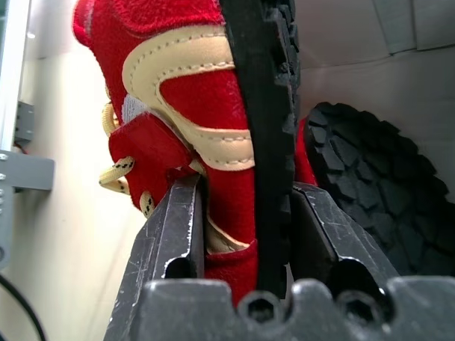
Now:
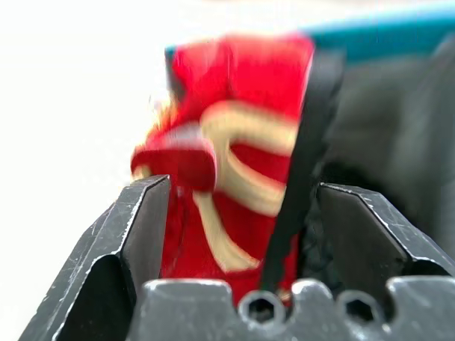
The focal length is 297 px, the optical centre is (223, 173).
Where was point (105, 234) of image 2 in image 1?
on the gripper
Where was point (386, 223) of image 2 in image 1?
on the gripper
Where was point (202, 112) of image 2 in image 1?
moved
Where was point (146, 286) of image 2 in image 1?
on the gripper
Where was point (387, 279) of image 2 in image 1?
on the gripper
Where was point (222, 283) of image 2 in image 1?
on the gripper
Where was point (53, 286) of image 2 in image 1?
on the gripper
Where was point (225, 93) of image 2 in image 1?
moved
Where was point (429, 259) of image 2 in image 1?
on the gripper
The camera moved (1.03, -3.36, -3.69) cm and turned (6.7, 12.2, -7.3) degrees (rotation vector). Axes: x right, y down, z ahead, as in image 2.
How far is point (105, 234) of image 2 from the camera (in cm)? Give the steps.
In image 1: it moves with the camera, so can't triangulate
Depth ≈ 6.3 cm
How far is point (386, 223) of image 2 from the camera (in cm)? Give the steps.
In image 1: it moves with the camera, so can't triangulate
Depth ≈ 6.8 cm
